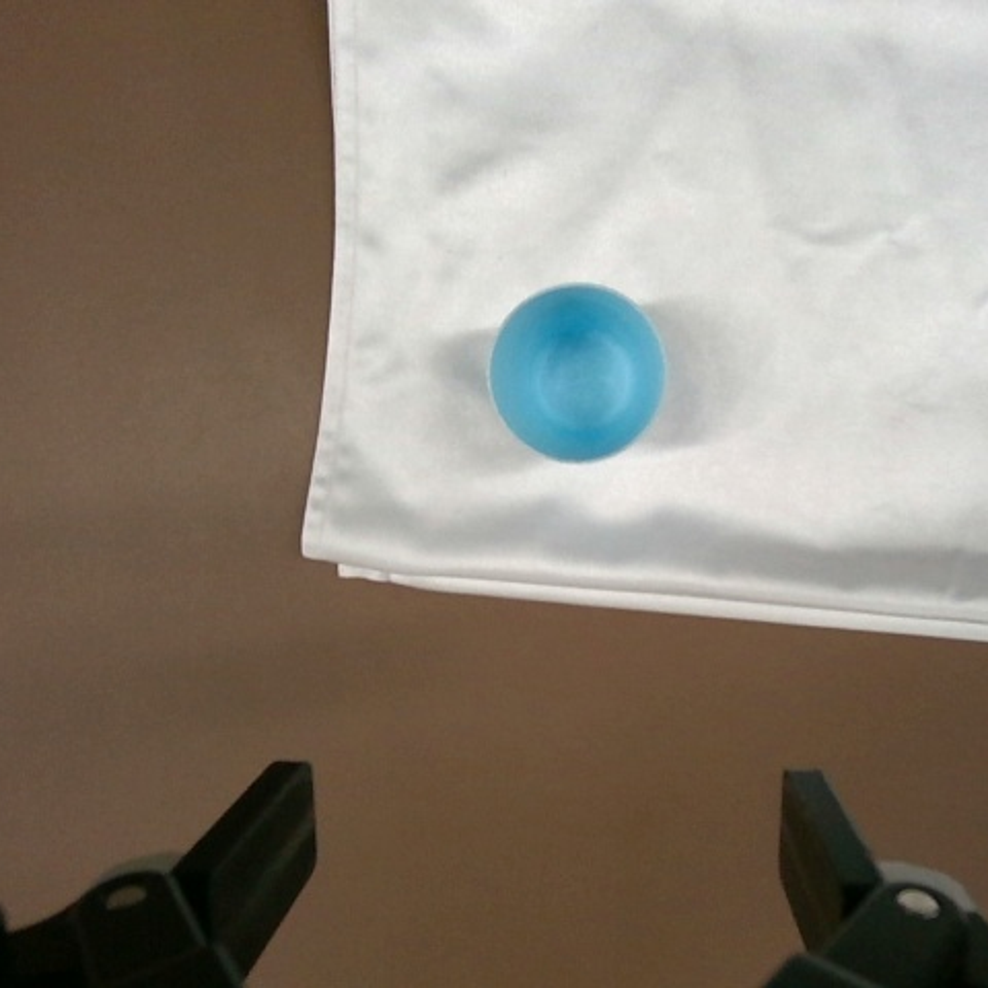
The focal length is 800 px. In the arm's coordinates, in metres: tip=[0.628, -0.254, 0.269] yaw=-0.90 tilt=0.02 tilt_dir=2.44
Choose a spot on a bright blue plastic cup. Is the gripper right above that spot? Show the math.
Bright blue plastic cup: at (577, 375)
Where the gripper would land: (589, 573)
Gap right in the image ~ -0.004 m
Gap up in the image ~ 0.106 m
Image right, in the arm's axes = (cos(yaw), sin(yaw)) = (cos(-0.90), sin(-0.90)) = (0.622, -0.783)
Image up, in the arm's axes = (-sin(yaw), cos(yaw)) = (0.783, 0.622)
Move = gap right * image right + gap up * image up = -0.004 * (0.622, -0.783) + 0.106 * (0.783, 0.622) = (0.081, 0.069) m
New position = tip + move = (0.628, -0.254) + (0.081, 0.069) = (0.709, -0.185) m
Distance to move = sqrt(0.081**2 + 0.069**2) = 0.106 m
Lined up (within 0.02 m)? 0.106 >= 0.02, so no
